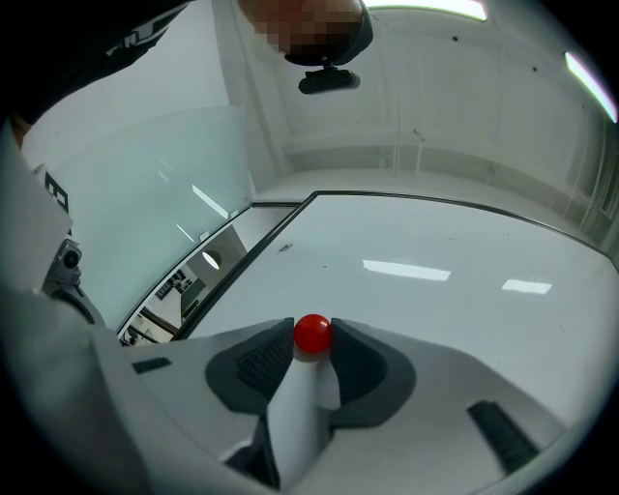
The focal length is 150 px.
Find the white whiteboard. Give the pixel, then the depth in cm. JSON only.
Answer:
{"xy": [436, 260], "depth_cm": 13.7}

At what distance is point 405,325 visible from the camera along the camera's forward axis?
98 millimetres

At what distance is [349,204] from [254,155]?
1855mm

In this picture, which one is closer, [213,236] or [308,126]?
[213,236]

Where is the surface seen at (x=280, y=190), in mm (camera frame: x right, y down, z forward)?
(-326, -609, 1496)

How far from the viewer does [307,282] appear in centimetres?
15.3

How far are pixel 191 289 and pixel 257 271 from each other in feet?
13.17

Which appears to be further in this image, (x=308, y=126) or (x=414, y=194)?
(x=308, y=126)

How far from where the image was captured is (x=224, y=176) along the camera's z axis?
42.20 inches

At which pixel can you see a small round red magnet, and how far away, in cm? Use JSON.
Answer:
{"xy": [312, 333], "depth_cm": 10.4}

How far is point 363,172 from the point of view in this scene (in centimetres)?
159.2

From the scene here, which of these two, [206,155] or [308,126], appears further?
[308,126]

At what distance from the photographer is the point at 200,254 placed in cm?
295.3

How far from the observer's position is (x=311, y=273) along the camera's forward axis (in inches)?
6.38

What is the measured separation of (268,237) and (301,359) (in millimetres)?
182

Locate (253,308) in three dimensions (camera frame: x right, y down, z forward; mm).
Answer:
(-59, 64, 138)

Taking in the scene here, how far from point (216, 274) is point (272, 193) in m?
2.66

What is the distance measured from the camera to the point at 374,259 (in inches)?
6.27

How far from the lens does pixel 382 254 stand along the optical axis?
16.3 cm
